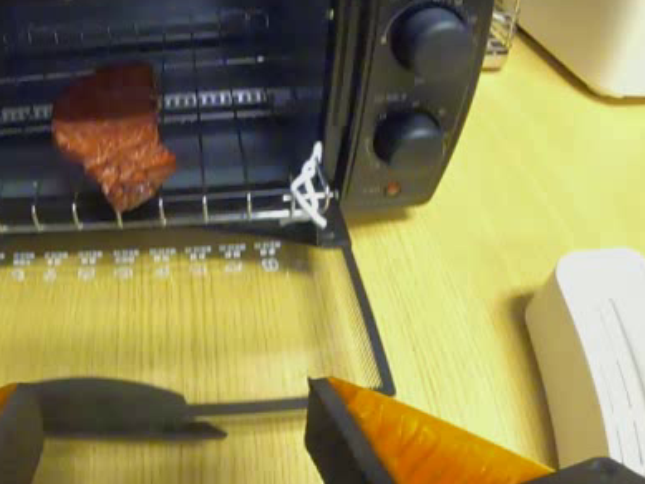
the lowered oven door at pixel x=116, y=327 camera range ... 26.8 cm
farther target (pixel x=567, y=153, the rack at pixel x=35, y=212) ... Pixel x=567, y=153
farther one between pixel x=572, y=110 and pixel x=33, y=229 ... Pixel x=572, y=110
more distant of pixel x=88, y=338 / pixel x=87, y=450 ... Pixel x=88, y=338
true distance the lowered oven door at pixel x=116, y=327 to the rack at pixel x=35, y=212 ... 8.2 cm
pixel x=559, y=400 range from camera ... 25.0 cm
